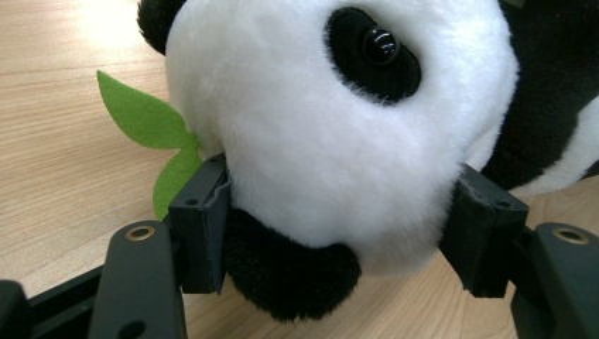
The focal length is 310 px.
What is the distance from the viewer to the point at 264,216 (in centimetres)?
8.6

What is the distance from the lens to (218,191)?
0.260 ft

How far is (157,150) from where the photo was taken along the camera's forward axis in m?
0.144

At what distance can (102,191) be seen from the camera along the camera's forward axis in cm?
12.7

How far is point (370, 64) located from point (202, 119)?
5.3 cm

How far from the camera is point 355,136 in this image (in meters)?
0.087

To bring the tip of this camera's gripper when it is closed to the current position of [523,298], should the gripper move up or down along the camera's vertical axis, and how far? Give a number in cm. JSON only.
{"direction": "down", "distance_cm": 2.2}

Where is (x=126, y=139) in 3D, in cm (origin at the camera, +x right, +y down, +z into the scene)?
(-8.1, -1.4, 14.3)

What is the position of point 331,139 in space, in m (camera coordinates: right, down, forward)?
(0.009, -0.009, 0.087)

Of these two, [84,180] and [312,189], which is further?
[84,180]

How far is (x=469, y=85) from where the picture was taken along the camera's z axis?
0.290ft

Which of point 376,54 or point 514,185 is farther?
point 514,185

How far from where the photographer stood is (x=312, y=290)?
0.094 metres

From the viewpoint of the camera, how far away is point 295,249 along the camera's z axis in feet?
0.319

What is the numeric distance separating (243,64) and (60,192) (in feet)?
0.308

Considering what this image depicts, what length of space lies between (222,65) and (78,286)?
0.221 ft

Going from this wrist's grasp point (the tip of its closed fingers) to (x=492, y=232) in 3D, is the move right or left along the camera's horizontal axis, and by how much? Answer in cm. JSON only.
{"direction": "right", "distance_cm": 3.5}

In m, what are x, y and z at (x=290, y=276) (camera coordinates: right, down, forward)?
(-0.003, 0.033, 0.095)

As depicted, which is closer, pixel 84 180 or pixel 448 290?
pixel 84 180

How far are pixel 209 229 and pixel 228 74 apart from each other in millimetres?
48

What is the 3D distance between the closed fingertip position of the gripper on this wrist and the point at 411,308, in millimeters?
78

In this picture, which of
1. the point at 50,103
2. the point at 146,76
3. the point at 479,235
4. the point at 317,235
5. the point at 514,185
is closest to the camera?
the point at 479,235

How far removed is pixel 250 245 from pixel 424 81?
6.9 centimetres

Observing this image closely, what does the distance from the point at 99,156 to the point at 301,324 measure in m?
0.113

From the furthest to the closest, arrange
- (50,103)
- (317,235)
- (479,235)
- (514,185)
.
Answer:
(50,103) > (514,185) > (317,235) > (479,235)

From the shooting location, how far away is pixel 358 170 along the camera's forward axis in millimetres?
88

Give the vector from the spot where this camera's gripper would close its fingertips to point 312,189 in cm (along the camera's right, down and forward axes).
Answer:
(-0.6, -0.1, -2.3)
